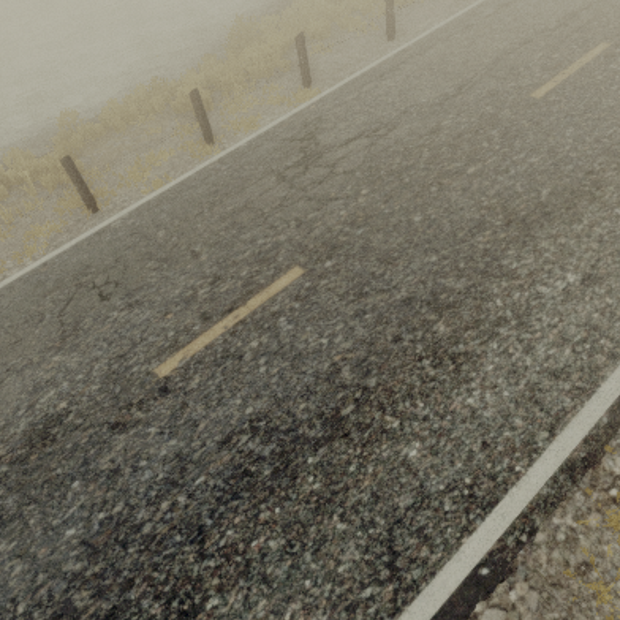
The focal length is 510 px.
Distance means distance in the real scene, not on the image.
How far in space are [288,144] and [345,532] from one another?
6.78m

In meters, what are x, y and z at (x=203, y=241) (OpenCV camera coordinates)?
(-1.55, -0.97, 7.43)

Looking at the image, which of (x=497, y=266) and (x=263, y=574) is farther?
(x=497, y=266)

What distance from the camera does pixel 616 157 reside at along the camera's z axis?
23.5 ft

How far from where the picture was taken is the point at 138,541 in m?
4.45

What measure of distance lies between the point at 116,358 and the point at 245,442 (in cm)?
215

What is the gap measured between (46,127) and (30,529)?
11.0 m

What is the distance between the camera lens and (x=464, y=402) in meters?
4.94

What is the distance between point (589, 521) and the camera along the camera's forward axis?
164 inches

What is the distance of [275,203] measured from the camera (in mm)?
7766

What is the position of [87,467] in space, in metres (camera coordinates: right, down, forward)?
(-2.27, 1.62, 5.07)

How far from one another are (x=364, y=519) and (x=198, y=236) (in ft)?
15.9

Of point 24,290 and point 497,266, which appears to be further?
point 24,290

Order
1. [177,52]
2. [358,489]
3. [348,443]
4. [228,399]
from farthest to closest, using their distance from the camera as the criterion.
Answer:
[177,52] > [228,399] > [348,443] > [358,489]

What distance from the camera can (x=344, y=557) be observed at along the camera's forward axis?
4127 millimetres

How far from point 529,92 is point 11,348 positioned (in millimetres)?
8831

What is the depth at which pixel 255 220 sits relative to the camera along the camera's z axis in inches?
297

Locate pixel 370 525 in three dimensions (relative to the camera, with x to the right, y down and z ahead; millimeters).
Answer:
(528, 1880, 4272)

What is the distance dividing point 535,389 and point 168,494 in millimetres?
3702

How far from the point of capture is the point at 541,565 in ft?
13.1

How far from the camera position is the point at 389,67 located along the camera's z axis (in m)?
10.5

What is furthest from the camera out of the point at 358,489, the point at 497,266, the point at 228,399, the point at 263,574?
the point at 497,266

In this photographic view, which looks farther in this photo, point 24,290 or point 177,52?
point 177,52
